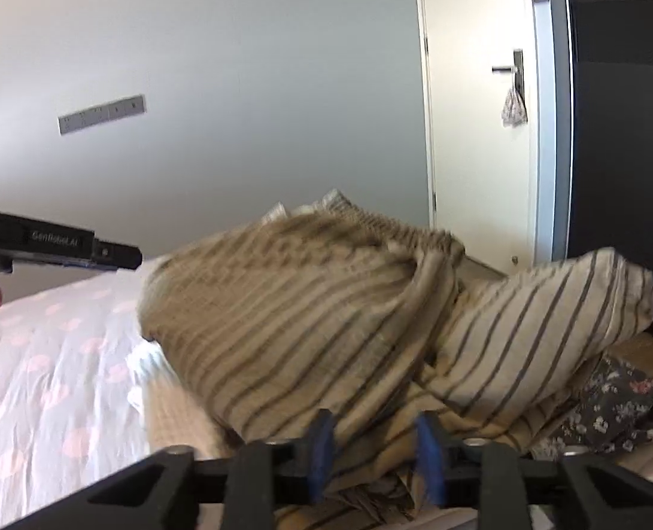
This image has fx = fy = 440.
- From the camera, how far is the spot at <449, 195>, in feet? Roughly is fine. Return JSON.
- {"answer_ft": 8}
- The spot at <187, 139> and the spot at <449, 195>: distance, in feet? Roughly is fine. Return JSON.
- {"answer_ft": 5}
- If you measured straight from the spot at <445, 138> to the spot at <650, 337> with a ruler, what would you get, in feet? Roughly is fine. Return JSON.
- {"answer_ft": 5}
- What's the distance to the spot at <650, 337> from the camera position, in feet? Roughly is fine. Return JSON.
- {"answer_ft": 5}
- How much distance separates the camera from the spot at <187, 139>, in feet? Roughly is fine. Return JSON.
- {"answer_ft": 7}
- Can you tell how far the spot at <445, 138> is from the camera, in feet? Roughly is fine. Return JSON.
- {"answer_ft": 7}
